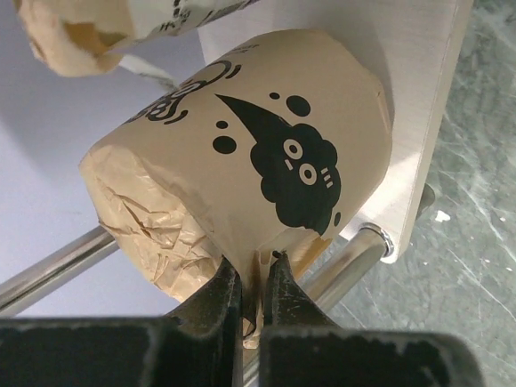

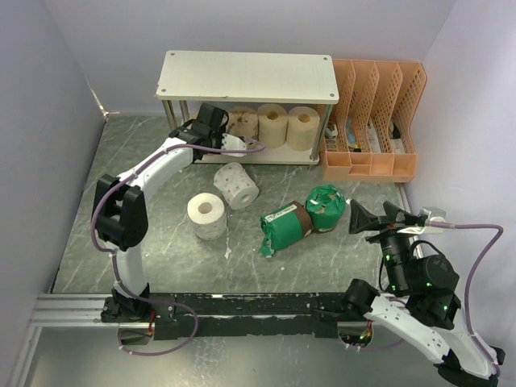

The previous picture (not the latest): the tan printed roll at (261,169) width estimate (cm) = 9
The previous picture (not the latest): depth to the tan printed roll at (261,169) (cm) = 12
